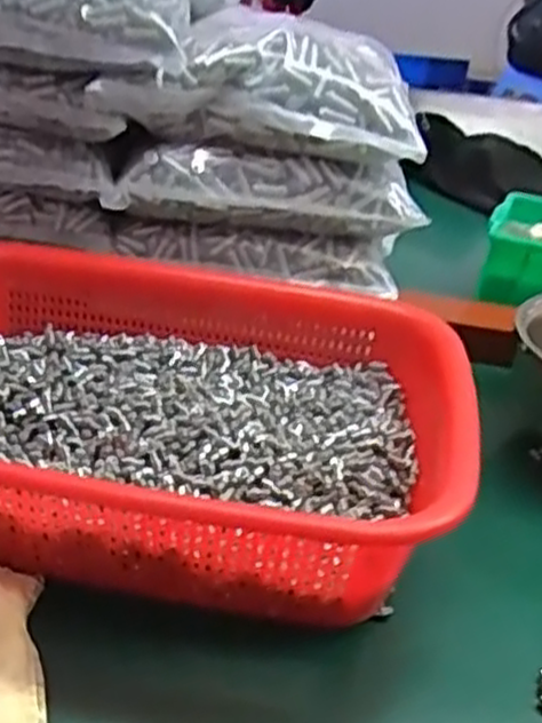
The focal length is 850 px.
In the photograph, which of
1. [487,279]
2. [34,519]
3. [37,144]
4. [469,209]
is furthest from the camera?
[469,209]

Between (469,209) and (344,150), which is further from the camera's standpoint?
(469,209)

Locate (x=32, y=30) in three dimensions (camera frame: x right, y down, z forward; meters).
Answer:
(-0.130, -0.175, 0.479)

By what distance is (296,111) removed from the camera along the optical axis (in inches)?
19.55

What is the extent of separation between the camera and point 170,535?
323mm

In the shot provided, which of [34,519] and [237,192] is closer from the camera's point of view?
[34,519]

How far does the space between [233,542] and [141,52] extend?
0.919 feet

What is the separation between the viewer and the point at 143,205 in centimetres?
51.8

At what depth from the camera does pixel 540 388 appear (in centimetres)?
50.6

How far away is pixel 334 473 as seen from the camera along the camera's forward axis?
1.241ft

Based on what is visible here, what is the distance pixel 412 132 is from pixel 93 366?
210mm

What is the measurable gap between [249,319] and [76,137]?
14.9 cm

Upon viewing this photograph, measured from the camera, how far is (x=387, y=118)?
50.1 cm

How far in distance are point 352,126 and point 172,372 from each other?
164 millimetres

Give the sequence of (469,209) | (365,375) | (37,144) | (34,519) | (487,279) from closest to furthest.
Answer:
(34,519), (365,375), (37,144), (487,279), (469,209)

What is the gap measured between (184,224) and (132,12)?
11.7 cm

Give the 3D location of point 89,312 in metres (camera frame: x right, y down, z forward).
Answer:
(-0.105, -0.027, 0.488)

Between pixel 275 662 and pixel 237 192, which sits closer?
pixel 275 662

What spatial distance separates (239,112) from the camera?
0.498 m

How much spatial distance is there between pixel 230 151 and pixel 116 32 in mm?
89

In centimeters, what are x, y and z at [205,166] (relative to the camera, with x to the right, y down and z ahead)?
(-4.0, -10.8, 51.2)

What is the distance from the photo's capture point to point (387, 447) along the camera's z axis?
0.407 metres

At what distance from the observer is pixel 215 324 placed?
49.4 cm
